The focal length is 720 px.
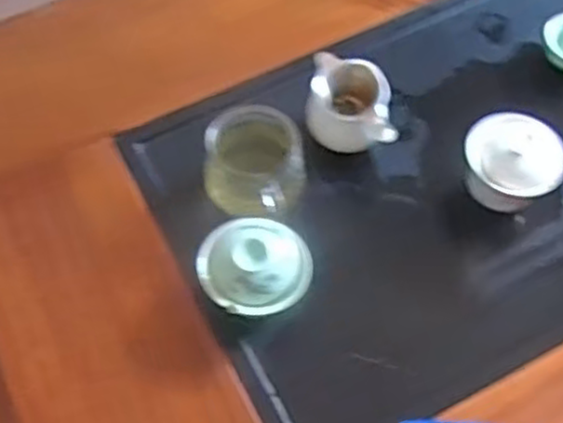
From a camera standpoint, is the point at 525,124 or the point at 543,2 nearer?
the point at 525,124

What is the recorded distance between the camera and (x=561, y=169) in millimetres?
647

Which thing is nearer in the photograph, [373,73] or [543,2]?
[373,73]

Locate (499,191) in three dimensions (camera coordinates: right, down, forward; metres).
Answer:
(0.196, -0.017, 0.651)

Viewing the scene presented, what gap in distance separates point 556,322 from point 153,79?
0.483 m

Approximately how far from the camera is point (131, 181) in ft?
2.323

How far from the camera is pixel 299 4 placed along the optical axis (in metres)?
0.815

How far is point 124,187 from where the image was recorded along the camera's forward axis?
70.3 centimetres

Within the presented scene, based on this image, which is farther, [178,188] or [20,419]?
[178,188]

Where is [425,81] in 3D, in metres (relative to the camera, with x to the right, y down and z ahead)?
(0.158, -0.140, 0.806)

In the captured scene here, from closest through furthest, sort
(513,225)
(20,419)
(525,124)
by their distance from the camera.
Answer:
(20,419)
(525,124)
(513,225)

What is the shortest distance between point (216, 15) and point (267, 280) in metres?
0.353

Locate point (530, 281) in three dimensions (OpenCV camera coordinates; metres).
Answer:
(0.237, 0.067, 0.681)

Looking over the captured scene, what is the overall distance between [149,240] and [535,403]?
0.375m

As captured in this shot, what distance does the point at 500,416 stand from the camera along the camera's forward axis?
1.974ft

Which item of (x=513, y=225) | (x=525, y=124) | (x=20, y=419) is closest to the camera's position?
(x=20, y=419)

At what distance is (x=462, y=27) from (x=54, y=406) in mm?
573

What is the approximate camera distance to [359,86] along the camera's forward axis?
69.2cm

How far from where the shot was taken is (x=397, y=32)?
81.0cm

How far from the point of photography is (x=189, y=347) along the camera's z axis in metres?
0.619

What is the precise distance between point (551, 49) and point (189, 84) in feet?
1.249

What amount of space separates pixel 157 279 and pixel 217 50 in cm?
28.8

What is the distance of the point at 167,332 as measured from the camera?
2.049 ft
